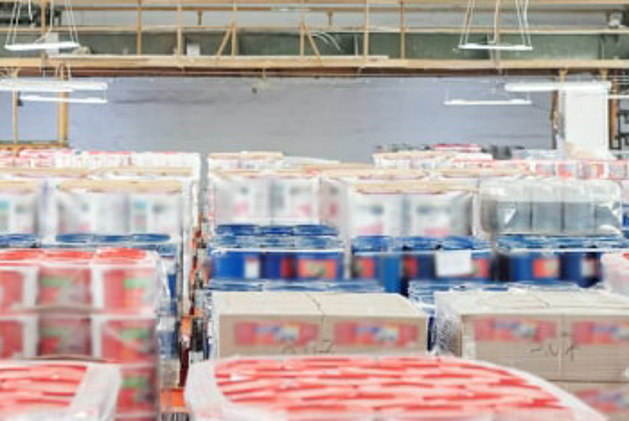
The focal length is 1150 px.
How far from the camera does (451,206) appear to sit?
33.1 feet

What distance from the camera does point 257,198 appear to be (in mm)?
11529

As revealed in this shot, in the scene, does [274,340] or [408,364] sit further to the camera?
[274,340]

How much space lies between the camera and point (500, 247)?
324 inches

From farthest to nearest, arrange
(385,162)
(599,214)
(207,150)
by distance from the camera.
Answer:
(207,150), (385,162), (599,214)

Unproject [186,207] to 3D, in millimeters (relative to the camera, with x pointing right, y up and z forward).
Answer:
(-1165, 26, 10416)

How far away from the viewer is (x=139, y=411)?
222 inches

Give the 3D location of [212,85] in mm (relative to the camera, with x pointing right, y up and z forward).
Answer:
(-2425, 2981, 27356)

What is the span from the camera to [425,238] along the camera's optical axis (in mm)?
8406

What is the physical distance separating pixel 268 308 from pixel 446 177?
27.9 ft

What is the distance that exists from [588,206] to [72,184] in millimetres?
4566

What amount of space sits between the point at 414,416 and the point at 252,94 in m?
24.8

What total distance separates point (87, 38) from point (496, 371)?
2225 cm

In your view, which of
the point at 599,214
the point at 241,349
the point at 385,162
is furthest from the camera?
the point at 385,162

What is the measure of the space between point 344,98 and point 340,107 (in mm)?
236

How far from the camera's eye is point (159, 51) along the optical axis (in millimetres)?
24183

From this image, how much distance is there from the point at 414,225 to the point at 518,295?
15.7 ft

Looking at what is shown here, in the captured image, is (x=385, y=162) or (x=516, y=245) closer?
(x=516, y=245)

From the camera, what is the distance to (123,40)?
24193 mm

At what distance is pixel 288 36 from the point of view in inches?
941

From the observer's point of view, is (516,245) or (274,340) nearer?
(274,340)

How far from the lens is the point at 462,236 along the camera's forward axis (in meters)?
9.07

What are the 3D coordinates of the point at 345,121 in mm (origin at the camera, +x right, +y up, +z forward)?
(746, 2132, 27580)
